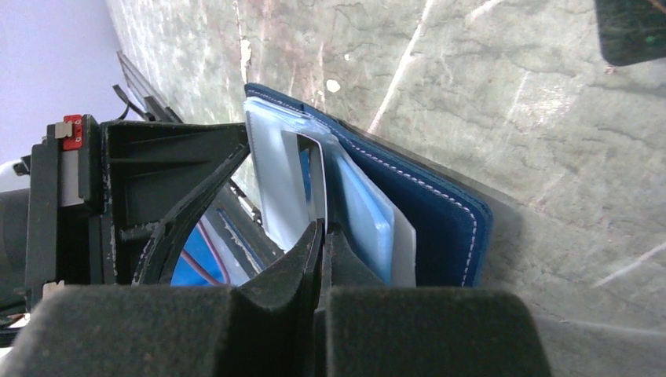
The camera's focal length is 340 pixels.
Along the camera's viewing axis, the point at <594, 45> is 6.5 centimetres out.
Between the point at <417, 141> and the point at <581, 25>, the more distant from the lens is the point at <417, 141>.
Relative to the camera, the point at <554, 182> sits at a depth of 8.0 centimetres.
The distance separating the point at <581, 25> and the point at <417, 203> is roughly 6.5 centimetres.
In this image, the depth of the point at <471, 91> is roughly 8.9 centimetres.
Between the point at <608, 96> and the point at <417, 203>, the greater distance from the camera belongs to the point at <417, 203>.
